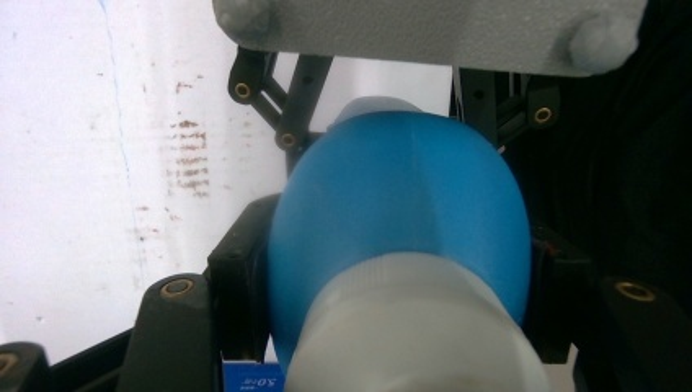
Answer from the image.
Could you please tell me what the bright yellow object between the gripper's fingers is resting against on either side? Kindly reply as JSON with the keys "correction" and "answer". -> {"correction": "The object between the fingers is blue, not yellow.", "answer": "It is against the black gripper fingers."}
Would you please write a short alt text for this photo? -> Rounded object held in a black robotic gripper
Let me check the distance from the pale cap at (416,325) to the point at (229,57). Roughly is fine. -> Somewhere around 34 cm.
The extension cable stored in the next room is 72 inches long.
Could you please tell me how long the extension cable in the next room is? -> The extension cable is 72 inches long.
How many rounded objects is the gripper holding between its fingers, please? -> The gripper is holding one rounded object.
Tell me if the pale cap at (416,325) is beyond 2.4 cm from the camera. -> yes
